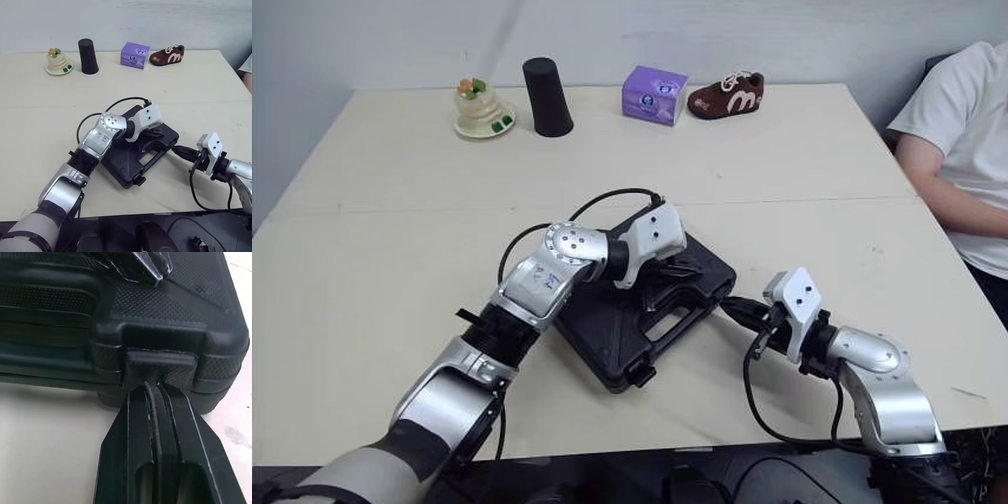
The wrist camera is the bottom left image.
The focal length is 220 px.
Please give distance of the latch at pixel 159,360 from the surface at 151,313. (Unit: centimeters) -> 1.8 cm
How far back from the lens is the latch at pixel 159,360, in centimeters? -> 8.7 cm
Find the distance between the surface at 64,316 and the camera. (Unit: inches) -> 4.6 in
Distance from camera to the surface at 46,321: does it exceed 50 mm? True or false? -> True
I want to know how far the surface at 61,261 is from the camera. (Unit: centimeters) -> 10.6 cm
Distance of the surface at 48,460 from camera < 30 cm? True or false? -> True
